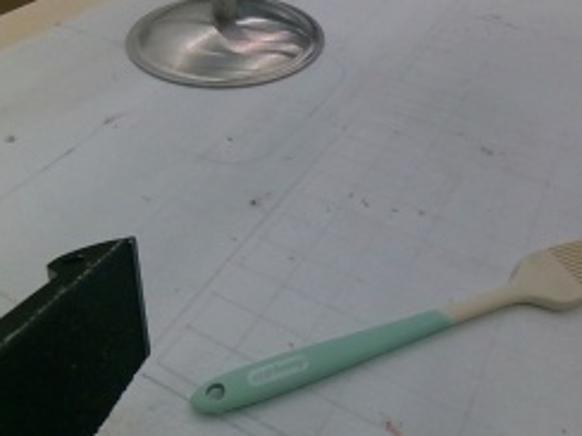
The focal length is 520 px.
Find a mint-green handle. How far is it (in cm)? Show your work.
Pixel: (282, 372)
Edges: (192, 403), (447, 318)
Span in the image = sqrt((447 - 192)^2 + (403 - 318)^2) = 269 px
True span: about 11.1 cm
Depth = focal length * true span / span in the image = 520 * 11.1 / 269 = 21.5 cm
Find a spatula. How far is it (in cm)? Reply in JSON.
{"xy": [564, 275], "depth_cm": 24.8}
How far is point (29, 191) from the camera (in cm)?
27.1
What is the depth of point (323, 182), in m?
0.290
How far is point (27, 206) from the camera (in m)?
0.264
